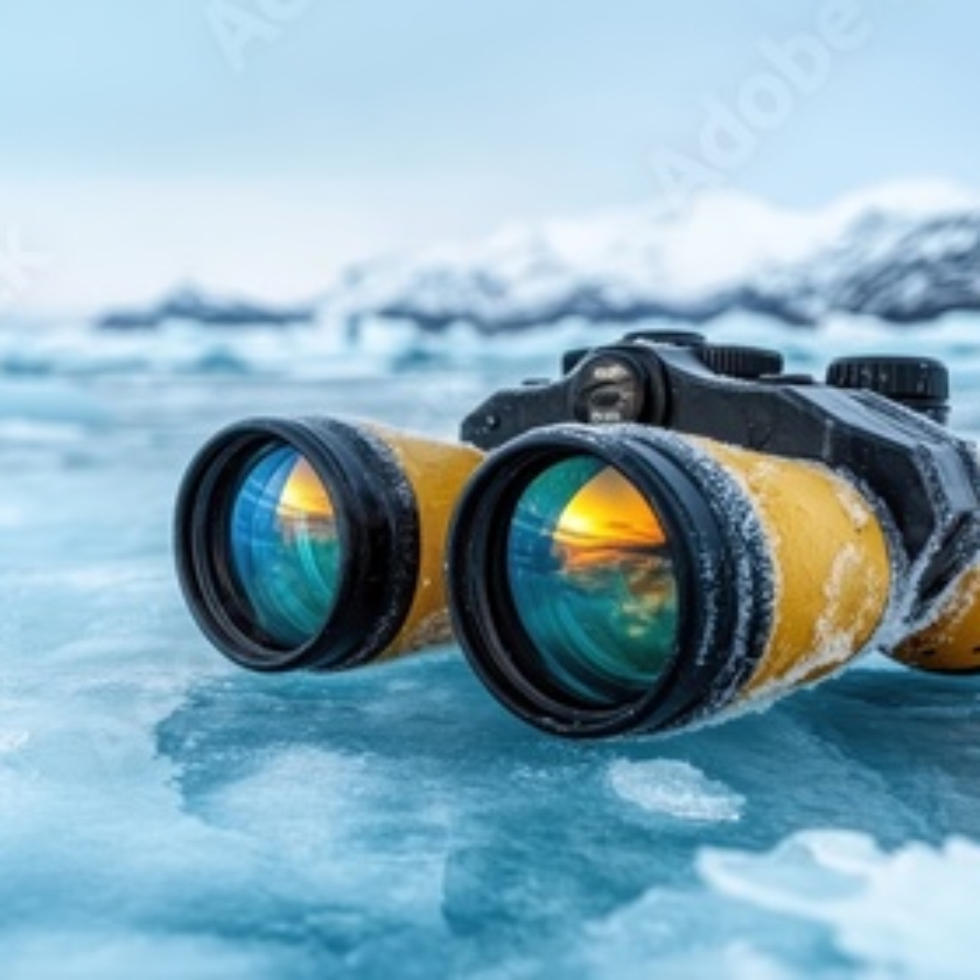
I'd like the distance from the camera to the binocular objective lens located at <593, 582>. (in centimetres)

Approximately 38.4 centimetres.

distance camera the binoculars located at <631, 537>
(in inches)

Approximately 14.8 inches.

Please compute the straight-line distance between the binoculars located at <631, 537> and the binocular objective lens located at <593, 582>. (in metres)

Approximately 0.014 metres.

